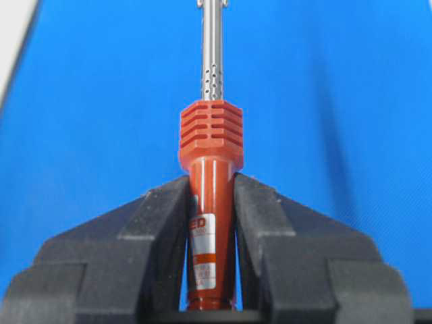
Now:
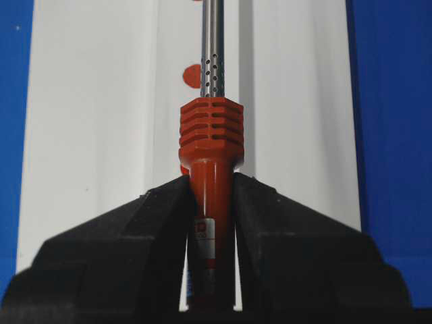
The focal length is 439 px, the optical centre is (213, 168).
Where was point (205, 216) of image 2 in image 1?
moved
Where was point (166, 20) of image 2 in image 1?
out of view
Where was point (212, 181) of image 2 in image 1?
moved
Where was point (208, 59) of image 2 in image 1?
moved
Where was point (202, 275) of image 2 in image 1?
moved
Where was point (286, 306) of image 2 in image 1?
on the gripper
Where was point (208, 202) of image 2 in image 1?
moved
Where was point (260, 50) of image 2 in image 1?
out of view
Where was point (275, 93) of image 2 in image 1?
out of view
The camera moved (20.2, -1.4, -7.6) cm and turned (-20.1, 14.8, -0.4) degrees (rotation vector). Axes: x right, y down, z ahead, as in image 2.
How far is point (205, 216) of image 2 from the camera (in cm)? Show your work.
In image 1: it moved, so can't triangulate
Depth ~ 14.2 cm
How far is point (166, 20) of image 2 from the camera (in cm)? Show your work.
In image 1: out of view, so can't triangulate
Depth ~ 30.9 cm
